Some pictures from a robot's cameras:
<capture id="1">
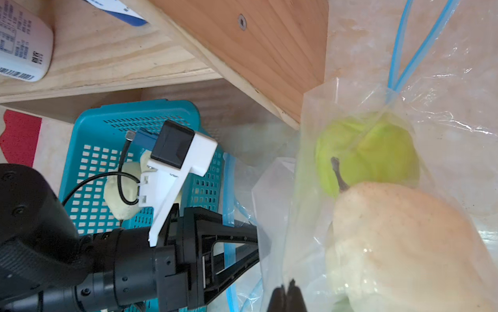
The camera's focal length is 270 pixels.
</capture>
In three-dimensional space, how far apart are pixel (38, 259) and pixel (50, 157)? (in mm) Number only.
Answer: 647
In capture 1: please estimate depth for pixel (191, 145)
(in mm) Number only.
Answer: 203
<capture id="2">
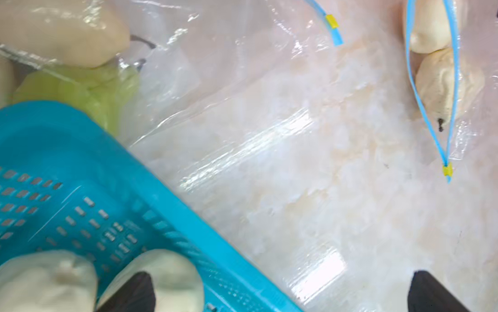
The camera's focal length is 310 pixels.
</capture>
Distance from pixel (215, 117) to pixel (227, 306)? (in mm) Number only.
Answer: 163
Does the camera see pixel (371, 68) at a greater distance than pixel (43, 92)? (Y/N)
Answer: Y
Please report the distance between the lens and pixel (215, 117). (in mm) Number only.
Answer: 306
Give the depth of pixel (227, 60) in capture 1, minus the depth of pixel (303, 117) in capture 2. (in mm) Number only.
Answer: -150
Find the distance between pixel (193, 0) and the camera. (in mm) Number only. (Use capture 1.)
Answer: 152
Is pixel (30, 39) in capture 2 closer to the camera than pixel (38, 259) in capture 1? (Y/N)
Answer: N
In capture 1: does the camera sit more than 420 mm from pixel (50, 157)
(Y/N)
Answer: Y
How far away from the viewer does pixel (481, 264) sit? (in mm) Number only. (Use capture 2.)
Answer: 377
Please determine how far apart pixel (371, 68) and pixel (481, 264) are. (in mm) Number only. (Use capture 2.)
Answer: 273
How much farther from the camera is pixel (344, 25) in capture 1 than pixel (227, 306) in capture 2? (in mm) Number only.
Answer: 70
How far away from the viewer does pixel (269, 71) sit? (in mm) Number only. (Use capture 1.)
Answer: 231
